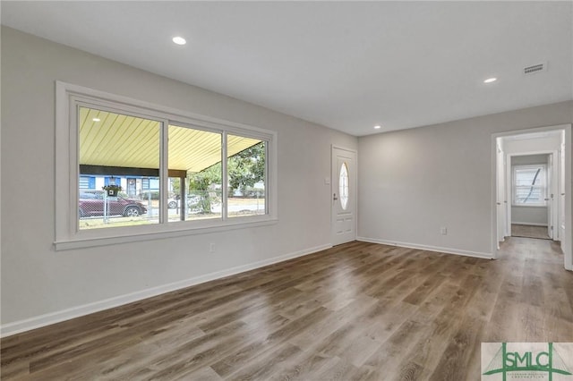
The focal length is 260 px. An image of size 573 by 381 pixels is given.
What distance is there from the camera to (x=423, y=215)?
5.40 m

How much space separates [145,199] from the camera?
3100mm

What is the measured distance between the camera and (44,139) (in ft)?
7.79

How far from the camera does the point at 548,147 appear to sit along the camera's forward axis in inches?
241

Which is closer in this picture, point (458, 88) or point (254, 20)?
point (254, 20)

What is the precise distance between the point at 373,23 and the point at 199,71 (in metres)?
1.93

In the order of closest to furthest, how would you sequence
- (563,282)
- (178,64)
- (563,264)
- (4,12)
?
(4,12) < (178,64) < (563,282) < (563,264)

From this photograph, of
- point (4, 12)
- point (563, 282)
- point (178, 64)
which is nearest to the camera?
point (4, 12)

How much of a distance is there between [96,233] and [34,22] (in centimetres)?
193

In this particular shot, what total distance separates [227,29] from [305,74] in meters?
1.13

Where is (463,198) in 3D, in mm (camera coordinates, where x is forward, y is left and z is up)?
(4914, -3379, -145)

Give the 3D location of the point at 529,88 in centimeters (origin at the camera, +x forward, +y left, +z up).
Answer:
(342, -323, 136)

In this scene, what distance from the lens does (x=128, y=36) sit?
2314mm

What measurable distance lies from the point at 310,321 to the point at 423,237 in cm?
400

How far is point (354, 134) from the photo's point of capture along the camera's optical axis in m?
6.20

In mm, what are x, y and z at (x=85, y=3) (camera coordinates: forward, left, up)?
(1907, 1491, 1391)

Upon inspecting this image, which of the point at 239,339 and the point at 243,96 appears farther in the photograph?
the point at 243,96

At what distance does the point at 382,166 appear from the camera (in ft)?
19.7

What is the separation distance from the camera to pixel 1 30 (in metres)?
2.18

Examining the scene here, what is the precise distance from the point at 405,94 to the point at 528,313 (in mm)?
2898

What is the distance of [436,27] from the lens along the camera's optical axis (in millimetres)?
2170

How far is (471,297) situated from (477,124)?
3354mm

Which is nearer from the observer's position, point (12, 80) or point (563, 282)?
point (12, 80)
